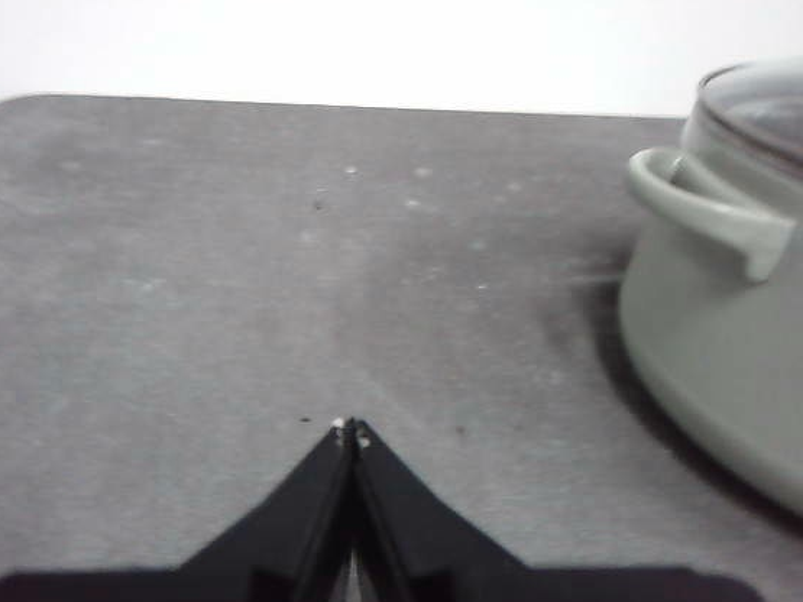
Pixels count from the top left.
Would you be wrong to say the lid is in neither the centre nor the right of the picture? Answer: yes
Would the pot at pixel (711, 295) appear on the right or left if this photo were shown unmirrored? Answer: right
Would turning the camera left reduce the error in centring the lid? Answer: no
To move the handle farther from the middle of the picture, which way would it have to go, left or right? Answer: right
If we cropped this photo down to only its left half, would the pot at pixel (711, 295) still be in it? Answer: no
